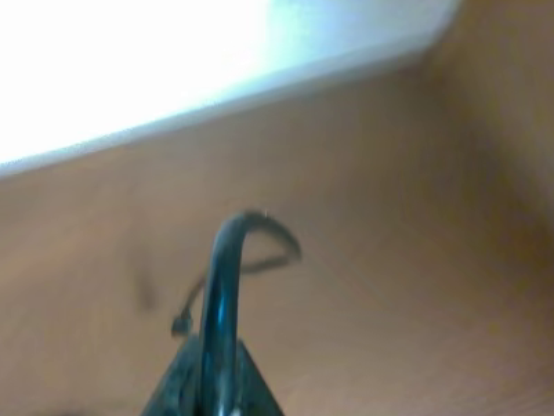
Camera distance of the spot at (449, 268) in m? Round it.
0.47 m
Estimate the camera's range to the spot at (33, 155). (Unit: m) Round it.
0.48 m
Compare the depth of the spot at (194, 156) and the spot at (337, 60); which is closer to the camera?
the spot at (194, 156)
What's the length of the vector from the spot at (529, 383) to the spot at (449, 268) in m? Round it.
0.12 m
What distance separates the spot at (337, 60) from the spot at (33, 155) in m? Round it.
0.39 m
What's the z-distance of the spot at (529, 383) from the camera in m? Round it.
0.43 m
